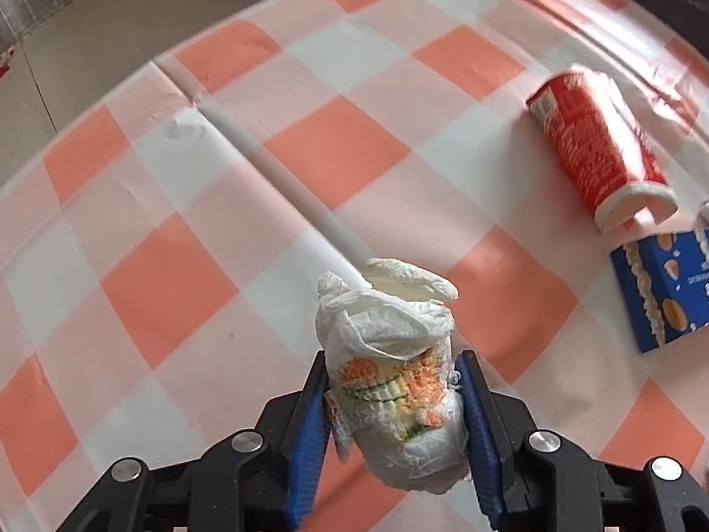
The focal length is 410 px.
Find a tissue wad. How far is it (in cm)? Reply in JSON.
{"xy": [398, 388], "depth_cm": 9.3}
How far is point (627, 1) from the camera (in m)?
0.321
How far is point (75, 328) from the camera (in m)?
0.156
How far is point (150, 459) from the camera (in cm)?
14.0
